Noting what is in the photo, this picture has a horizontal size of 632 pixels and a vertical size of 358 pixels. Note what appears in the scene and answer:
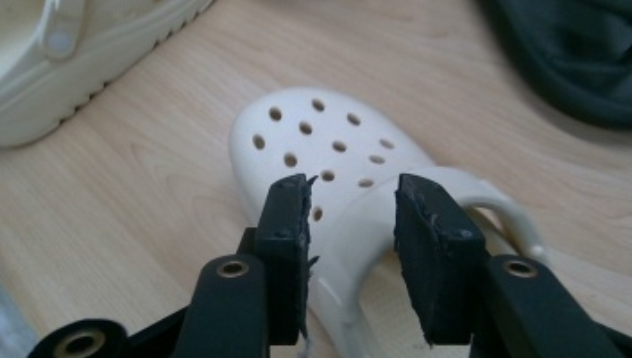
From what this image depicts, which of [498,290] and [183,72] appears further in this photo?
[183,72]

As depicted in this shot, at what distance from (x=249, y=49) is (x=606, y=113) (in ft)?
0.864

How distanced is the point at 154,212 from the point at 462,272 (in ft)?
0.790

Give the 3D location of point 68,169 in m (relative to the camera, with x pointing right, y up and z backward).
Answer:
(-0.190, 0.007, -0.299)

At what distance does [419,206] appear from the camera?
8.8 cm

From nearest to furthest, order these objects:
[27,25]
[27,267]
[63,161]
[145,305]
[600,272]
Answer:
[600,272]
[145,305]
[27,267]
[63,161]
[27,25]

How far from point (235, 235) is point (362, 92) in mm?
140

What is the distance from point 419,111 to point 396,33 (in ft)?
0.266

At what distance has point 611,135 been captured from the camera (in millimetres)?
247

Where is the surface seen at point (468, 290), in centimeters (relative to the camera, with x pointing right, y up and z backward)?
(3.0, -2.2, -7.5)

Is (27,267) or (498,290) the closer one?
(498,290)

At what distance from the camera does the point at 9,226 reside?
282 millimetres

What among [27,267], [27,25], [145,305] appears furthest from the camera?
[27,25]

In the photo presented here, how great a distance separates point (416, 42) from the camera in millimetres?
308

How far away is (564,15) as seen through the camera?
0.279m

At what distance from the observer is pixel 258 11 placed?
0.352m

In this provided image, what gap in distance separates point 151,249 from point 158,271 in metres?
0.017

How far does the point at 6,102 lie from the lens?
0.283m

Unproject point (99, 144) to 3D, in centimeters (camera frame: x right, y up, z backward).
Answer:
(-17.0, 2.7, -30.6)

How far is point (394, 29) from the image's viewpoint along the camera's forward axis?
1.042 feet

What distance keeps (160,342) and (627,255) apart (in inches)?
9.79

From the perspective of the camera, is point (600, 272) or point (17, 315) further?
point (17, 315)

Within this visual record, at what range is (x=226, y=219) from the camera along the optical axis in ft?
0.851
